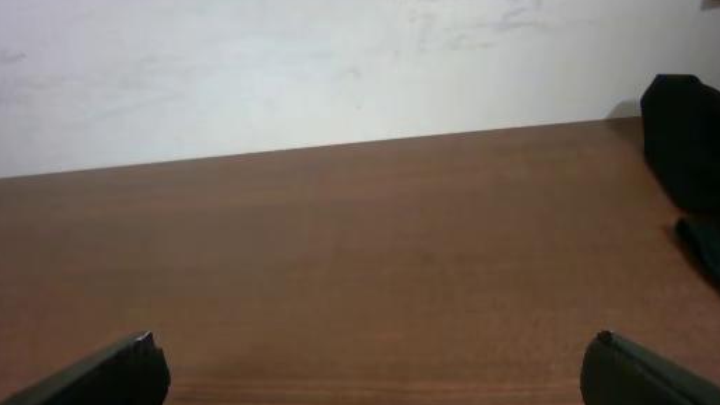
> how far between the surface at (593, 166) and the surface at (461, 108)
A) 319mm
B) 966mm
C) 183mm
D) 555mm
C) 183mm
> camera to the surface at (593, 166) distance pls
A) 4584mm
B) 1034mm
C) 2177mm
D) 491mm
D) 491mm
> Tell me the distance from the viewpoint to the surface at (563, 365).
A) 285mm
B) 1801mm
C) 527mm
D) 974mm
A) 285mm
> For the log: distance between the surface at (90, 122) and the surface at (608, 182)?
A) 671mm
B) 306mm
A) 671mm
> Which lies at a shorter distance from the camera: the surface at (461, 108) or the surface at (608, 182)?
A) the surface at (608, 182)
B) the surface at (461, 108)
A) the surface at (608, 182)
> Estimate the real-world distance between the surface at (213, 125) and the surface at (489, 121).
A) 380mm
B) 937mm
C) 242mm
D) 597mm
A) 380mm
